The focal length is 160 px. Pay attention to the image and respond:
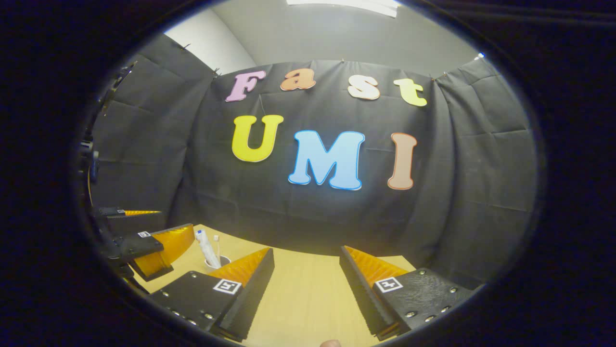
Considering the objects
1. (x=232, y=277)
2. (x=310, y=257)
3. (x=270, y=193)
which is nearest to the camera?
(x=232, y=277)

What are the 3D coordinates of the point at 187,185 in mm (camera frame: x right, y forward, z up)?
(-837, 824, -61)

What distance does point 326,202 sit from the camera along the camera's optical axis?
27.34 inches

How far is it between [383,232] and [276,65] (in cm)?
133.3

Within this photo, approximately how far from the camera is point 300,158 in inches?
28.20

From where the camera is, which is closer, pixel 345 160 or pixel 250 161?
pixel 345 160

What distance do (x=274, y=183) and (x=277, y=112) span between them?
1.456ft

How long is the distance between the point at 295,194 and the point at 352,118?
1.664 ft

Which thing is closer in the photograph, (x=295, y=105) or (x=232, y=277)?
(x=232, y=277)

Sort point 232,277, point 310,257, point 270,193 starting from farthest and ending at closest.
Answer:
point 270,193 > point 310,257 > point 232,277

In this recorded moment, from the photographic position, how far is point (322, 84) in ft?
2.380

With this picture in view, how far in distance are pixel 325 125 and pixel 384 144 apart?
1.011 ft

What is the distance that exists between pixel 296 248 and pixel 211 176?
682 millimetres

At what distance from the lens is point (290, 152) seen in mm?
738

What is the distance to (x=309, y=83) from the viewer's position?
0.747 m

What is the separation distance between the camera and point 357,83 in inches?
27.53

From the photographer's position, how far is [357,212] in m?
0.668

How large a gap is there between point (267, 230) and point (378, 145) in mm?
731

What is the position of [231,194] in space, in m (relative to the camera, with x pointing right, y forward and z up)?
(-0.432, 0.782, -0.110)

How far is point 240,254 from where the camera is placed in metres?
0.526

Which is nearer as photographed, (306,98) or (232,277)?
(232,277)

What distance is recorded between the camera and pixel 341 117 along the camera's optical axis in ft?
2.313

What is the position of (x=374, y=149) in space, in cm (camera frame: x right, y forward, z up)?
(30.8, 66.5, 15.1)
